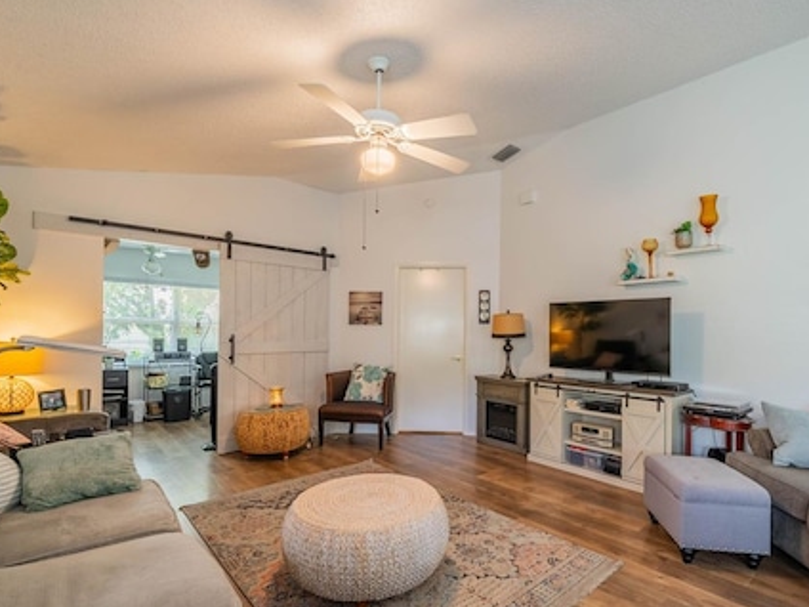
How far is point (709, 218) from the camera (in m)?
3.342
